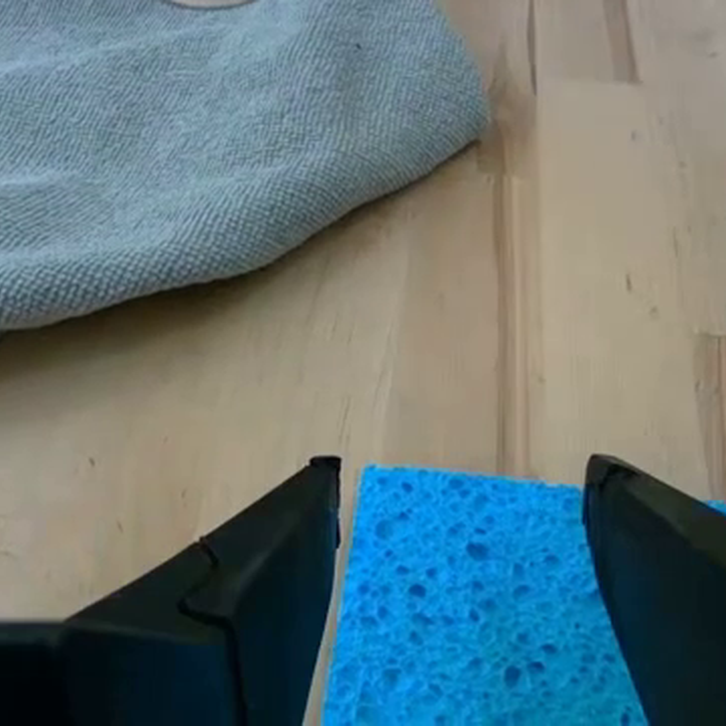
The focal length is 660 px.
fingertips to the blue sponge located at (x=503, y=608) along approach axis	1.8 centimetres.
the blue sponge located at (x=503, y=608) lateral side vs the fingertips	Right.
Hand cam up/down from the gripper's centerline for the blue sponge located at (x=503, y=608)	Down.
